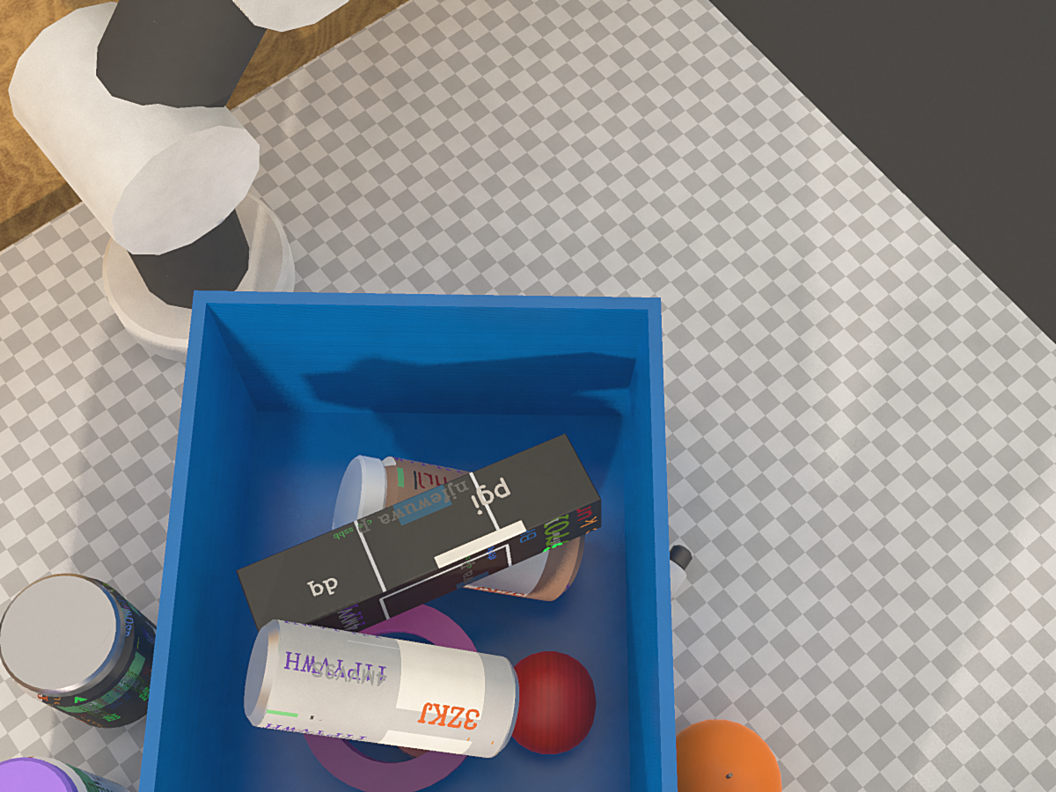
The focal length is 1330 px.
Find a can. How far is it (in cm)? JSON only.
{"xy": [380, 690], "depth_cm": 66.4}
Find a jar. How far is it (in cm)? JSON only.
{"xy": [79, 649], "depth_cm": 71.8}
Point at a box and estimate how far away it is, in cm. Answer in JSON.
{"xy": [428, 543], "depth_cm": 71.8}
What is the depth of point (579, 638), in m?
0.842
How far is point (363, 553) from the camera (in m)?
0.717
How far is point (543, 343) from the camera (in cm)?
78.7
